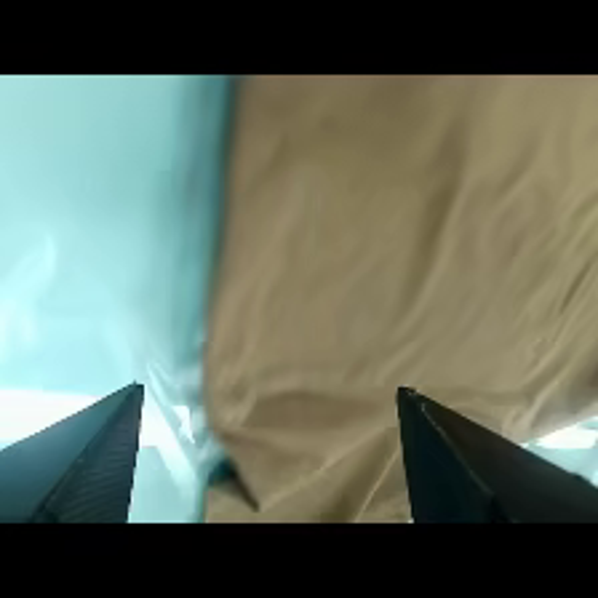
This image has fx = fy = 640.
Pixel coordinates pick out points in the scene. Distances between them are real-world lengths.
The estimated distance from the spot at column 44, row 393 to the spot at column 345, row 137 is 6 inches.
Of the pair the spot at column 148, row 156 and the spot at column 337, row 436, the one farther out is the spot at column 337, row 436.
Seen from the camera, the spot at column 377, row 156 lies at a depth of 11 inches.
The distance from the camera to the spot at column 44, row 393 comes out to 9 inches.
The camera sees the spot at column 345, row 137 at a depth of 10 inches.
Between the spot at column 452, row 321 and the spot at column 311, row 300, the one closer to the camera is the spot at column 311, row 300.
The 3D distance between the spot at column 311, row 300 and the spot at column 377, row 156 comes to 3 inches.
